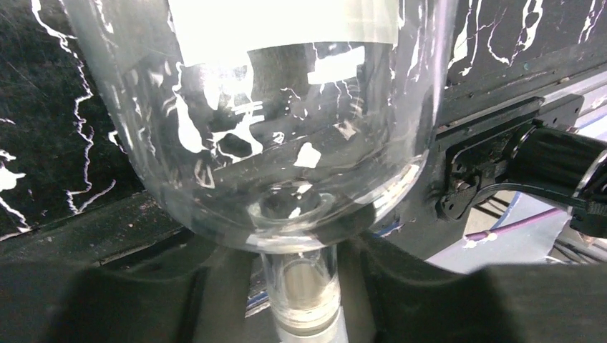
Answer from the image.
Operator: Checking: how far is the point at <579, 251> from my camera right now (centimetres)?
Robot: Close to 50.2 centimetres.
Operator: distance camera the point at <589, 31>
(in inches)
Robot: I'd estimate 10.9 inches.
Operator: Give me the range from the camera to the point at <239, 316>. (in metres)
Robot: Approximately 0.112 metres.
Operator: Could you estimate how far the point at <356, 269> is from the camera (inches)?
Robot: 3.6 inches, roughly.
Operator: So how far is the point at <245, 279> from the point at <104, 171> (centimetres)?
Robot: I get 7.1 centimetres.
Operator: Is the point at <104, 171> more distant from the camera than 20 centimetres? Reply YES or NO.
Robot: NO
